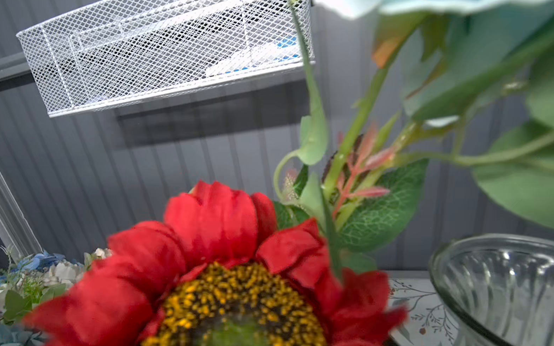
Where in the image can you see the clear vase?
(474,265)

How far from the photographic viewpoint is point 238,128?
0.424 meters

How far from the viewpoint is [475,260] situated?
6.99 inches

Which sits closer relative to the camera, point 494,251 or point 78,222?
point 494,251

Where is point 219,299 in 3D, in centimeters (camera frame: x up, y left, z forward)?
(-3.8, 1.9, 7.3)

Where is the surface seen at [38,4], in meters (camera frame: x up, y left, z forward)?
(0.287, 0.433, 0.389)

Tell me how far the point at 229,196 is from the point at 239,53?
0.829ft

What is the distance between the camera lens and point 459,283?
0.559ft

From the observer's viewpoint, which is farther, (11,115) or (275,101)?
(11,115)

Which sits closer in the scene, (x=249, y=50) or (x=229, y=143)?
(x=249, y=50)

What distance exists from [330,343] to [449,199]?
435 mm

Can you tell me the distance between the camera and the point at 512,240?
177 millimetres

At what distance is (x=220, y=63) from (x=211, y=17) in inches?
3.06

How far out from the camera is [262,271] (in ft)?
0.271

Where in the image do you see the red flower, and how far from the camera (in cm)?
[236, 302], 7.3 cm

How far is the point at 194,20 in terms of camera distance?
336mm

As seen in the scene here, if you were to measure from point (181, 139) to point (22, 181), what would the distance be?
481mm

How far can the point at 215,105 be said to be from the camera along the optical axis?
1.358 feet

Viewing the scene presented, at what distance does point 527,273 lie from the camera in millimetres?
173
